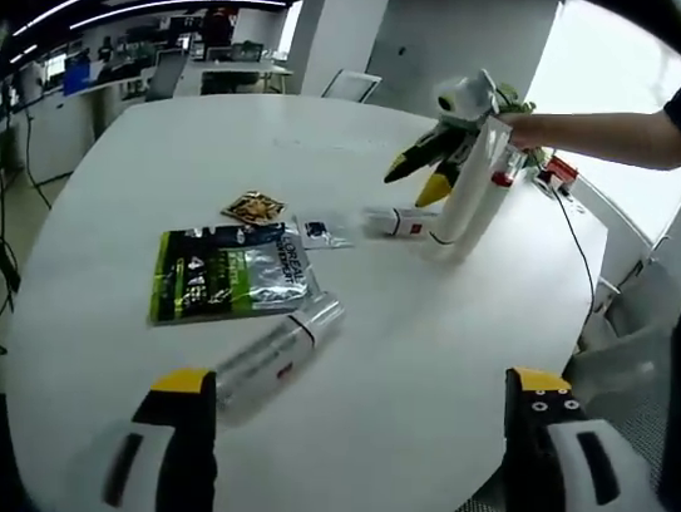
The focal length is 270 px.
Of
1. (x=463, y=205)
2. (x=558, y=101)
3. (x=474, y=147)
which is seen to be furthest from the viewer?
(x=558, y=101)

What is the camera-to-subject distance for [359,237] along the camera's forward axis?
327mm

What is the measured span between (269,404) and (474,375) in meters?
0.186

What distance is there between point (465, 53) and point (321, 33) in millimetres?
1559

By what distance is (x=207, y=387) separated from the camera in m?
0.085

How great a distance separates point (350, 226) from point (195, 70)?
87.27 inches

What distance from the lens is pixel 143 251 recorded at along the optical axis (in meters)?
0.229

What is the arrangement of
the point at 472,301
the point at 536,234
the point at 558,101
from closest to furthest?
the point at 472,301
the point at 536,234
the point at 558,101

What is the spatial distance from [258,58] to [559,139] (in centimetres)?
408.9

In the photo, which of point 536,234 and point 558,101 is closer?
point 536,234

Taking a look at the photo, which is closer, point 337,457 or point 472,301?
point 337,457

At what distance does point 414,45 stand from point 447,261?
3458 millimetres

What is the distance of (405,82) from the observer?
9.052 ft

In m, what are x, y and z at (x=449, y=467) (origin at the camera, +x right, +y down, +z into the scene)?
(0.081, 0.164, 0.142)

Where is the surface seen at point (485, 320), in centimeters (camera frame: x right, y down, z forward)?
(16.7, 7.6, 26.7)

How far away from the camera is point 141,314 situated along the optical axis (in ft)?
0.592

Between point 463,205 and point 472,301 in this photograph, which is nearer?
point 463,205

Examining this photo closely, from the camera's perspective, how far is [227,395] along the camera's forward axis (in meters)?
0.137

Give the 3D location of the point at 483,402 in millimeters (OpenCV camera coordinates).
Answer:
(129, 135, 190)

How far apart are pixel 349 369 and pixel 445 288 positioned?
0.528 feet

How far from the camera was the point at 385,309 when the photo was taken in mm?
252

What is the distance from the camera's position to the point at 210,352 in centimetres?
18.0

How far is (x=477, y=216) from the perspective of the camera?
297mm
